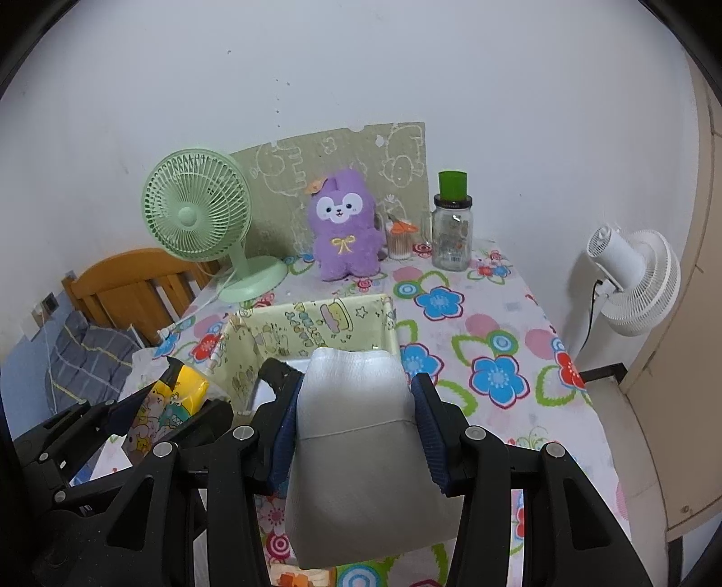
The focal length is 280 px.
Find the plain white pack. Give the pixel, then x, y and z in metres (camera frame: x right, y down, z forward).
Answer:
[361,452], at (0.001, 0.048, 0.085)

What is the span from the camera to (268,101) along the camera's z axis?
1.466 ft

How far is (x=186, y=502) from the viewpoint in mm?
54

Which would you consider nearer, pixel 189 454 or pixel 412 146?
pixel 189 454

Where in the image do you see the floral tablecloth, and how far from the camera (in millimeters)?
(497, 325), 384 millimeters

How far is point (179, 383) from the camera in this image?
0.124 m

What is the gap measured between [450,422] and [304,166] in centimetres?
59.6

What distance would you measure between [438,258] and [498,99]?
390mm

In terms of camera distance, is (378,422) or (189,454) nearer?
(189,454)

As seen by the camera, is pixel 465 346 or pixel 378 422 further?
pixel 465 346

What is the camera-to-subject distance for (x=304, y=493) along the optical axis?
76 millimetres

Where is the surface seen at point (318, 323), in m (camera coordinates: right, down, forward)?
(-0.049, 0.017, 0.334)

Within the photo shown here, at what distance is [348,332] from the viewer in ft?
1.114

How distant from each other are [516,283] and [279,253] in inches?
21.68

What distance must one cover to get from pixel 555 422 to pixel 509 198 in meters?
0.509

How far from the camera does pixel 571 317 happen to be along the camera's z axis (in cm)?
73.2

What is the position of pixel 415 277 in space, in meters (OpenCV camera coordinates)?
(0.108, -0.061, 0.517)

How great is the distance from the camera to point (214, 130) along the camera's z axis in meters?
0.478

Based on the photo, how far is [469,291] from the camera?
462 millimetres
